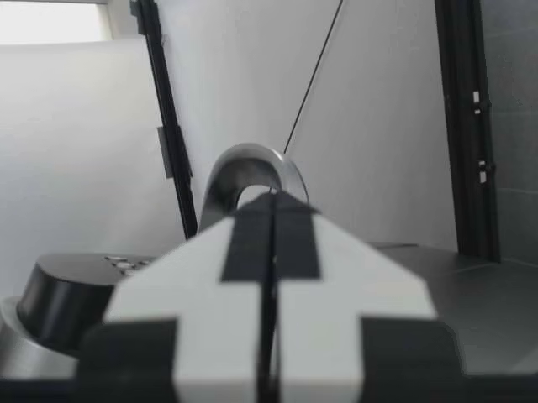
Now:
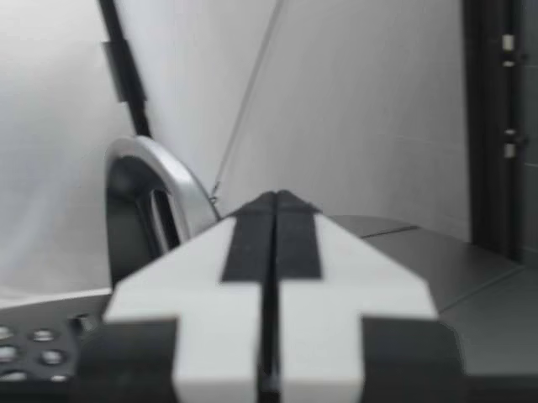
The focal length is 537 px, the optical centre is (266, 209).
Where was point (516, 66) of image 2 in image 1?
[482, 113]
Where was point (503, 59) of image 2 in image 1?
[474, 108]
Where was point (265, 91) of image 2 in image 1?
[296, 156]
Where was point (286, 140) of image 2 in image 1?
[312, 196]
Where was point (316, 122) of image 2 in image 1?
[337, 178]
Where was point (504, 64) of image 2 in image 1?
[475, 112]
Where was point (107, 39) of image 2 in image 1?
[162, 125]
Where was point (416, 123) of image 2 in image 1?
[416, 169]
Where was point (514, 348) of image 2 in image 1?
[481, 294]
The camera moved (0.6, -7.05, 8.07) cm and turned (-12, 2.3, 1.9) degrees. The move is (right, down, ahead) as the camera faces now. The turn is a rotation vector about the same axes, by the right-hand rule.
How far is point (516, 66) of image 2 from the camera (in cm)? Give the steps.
Same point in image 1: (482, 113)
Lens distortion: small
Without the rotation = (482, 113) rotated by (12, -2.3, -1.9) degrees = (465, -14)
Shift in y = -14 - 66 = -80 px
Pixels from centre = -14 - 209 = -223 px
Depth = (focal length × move down - pixels from centre × move ahead) / shift = (537 × (-7.05) - (-223) × 8.07) / (-80) = (-3785.85 - (-1799.61)) / (-80) = -1986.24 / (-80) = 24.8 cm
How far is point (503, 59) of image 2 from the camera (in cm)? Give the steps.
Same point in image 1: (474, 108)
Lens distortion: small
Without the rotation = (474, 108) rotated by (12, -2.3, -1.9) degrees = (457, -20)
Shift in y = -20 - 59 = -79 px
Pixels from centre = -20 - 209 = -229 px
Depth = (focal length × move down - pixels from centre × move ahead) / shift = (537 × (-7.05) - (-229) × 8.07) / (-79) = (-3785.85 - (-1848.03)) / (-79) = -1937.82 / (-79) = 24.5 cm
